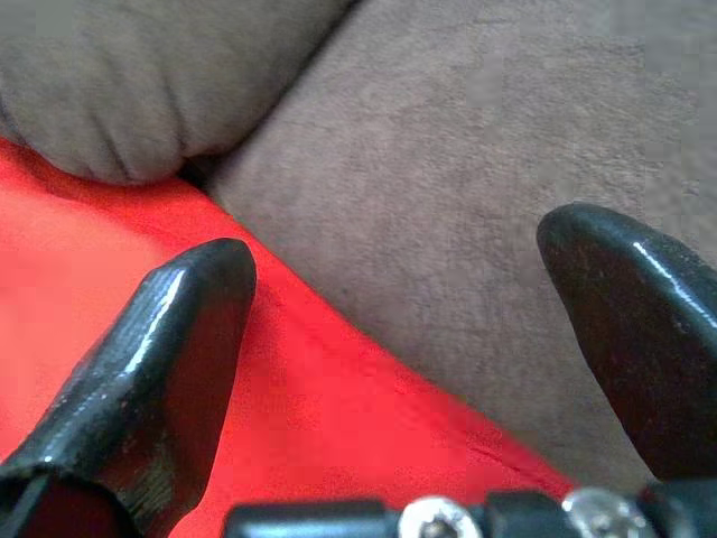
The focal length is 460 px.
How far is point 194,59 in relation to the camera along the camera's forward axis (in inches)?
6.58

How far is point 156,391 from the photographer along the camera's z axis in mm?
59

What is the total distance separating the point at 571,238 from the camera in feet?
0.297

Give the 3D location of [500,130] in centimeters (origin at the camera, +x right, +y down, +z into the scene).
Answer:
(4.7, -4.1, 14.2)

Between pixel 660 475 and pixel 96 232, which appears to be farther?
pixel 96 232

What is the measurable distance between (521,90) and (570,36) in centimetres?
2.5

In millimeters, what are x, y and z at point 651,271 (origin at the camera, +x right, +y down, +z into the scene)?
(46, 2, 68)

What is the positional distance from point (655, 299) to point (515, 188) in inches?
2.79

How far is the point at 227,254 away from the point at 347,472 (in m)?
0.055

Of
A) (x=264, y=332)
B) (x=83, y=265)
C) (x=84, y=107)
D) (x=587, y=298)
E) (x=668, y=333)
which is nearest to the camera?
(x=668, y=333)

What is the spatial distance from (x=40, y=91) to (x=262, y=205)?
84 mm

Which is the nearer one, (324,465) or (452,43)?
(324,465)

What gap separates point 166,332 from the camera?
0.063 m

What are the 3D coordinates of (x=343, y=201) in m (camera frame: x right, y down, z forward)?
(-0.003, -0.021, 0.162)

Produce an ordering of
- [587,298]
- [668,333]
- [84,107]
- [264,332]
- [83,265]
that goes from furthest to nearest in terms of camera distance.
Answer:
[84,107] → [83,265] → [264,332] → [587,298] → [668,333]

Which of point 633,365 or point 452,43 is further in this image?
point 452,43

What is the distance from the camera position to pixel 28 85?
0.154 metres

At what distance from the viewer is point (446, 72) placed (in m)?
0.161

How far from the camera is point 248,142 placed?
0.653 ft

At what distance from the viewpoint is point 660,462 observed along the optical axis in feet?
0.224

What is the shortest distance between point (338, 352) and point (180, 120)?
0.118 meters

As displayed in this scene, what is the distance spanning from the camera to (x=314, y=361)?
109 millimetres

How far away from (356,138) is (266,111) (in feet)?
0.167
